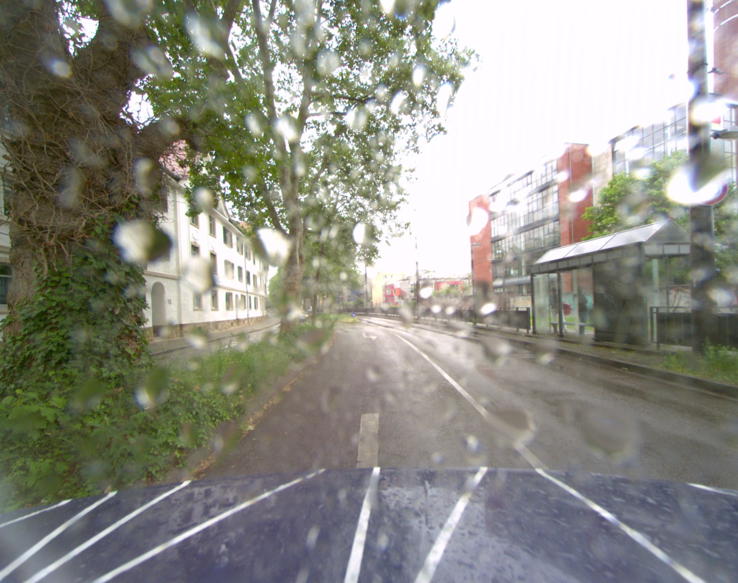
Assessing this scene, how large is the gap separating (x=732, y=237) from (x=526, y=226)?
1903 centimetres

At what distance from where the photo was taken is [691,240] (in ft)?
71.2

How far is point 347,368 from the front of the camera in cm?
847

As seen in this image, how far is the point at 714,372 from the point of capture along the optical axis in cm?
533

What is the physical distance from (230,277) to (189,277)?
8.59 m

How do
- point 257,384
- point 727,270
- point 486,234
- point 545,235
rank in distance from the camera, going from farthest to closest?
point 486,234 > point 545,235 > point 727,270 > point 257,384

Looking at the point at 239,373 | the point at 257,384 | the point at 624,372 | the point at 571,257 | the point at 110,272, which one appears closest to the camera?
the point at 110,272

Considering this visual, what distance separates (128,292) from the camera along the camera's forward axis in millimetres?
3505

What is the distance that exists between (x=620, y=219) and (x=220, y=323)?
109ft

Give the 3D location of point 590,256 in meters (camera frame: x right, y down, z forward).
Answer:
(6.54, -1.03, 9.24)

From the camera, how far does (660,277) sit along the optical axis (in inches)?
295

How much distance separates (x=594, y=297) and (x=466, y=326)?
919 centimetres

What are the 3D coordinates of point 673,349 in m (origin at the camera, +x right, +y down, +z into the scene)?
(6.58, 1.26, 6.59)

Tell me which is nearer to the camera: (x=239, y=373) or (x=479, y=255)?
(x=239, y=373)

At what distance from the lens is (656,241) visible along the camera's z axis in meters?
7.49

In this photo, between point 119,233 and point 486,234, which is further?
point 486,234

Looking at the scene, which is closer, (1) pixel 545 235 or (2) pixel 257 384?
(2) pixel 257 384

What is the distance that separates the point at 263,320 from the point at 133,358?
145ft

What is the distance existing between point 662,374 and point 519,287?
40656mm

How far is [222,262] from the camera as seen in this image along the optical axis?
27.7m

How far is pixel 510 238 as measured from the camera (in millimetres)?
42242

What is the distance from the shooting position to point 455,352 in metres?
10.4

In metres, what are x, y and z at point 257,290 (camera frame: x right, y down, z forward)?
(-15.00, -0.06, 43.25)
